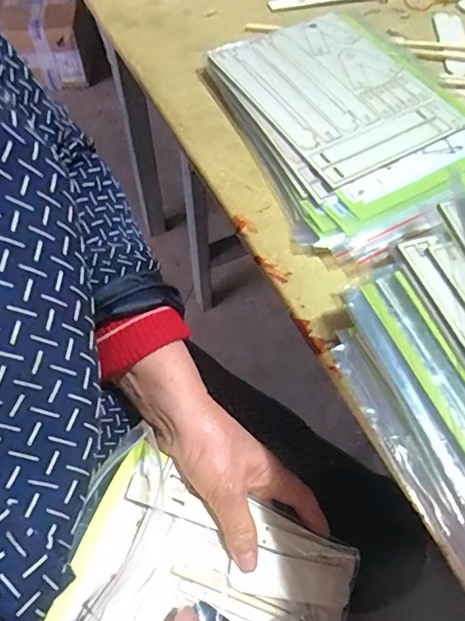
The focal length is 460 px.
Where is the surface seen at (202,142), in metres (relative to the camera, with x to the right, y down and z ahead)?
(-0.023, -0.130, 0.366)

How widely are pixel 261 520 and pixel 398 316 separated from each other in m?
0.19

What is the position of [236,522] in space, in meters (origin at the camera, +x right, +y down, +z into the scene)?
(0.003, 0.141, 0.296)

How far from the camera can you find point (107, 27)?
0.45 metres

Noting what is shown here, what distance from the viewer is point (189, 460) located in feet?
1.00

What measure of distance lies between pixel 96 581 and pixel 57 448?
5.62 inches

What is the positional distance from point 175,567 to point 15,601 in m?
0.16

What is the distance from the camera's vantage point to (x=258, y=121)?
360 mm

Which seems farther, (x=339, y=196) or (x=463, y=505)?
(x=339, y=196)

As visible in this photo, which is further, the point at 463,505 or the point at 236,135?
the point at 236,135

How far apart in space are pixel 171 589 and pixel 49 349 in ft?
0.65

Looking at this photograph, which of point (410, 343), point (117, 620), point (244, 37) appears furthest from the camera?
point (244, 37)

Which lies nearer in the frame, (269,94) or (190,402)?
(190,402)

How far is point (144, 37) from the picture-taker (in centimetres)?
44.2

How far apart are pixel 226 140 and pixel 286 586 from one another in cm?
33.7

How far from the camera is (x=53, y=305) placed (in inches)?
7.07

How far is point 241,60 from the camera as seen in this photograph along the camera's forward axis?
397mm

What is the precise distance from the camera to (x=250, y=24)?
17.60 inches

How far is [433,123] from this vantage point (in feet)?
1.15

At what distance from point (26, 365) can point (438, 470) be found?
188 millimetres

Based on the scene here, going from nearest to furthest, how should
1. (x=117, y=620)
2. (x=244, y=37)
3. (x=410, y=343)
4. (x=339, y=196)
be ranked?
(x=410, y=343) → (x=117, y=620) → (x=339, y=196) → (x=244, y=37)

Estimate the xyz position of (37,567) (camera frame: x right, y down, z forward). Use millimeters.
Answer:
(-64, 85, 149)

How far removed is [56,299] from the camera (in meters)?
0.18
